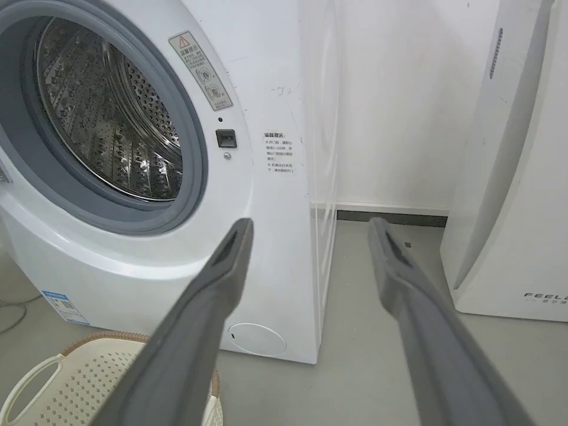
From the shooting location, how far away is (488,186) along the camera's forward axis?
1.586 feet

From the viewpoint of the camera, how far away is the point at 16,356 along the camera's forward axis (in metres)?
0.688

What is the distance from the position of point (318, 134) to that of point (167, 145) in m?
0.484

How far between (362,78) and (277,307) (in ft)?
1.939

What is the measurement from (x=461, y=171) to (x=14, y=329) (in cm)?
115.6

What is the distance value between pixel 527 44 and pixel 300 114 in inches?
13.72

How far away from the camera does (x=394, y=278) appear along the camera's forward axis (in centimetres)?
8.2

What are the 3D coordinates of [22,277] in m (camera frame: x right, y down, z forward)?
(-0.794, 0.197, 0.909)

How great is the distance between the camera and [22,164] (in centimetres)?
46.3

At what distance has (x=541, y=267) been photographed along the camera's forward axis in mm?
498

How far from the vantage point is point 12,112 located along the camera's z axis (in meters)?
0.440

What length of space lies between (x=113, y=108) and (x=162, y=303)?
0.464 metres

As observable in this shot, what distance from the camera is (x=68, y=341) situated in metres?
0.708

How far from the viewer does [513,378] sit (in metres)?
0.518

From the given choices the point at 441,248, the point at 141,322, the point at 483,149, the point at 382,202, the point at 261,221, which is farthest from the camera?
the point at 382,202

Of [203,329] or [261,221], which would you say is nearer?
[203,329]

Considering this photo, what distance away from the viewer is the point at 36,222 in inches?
20.88

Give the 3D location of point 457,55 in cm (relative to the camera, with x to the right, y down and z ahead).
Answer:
(40.4, -36.9, 63.9)

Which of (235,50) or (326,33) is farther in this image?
(326,33)

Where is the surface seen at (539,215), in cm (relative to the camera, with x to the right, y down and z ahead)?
(41.8, 0.4, 43.8)

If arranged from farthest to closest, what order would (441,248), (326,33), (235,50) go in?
(441,248)
(326,33)
(235,50)

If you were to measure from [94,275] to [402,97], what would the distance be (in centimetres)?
78.7

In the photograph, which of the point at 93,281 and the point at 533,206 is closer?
the point at 533,206
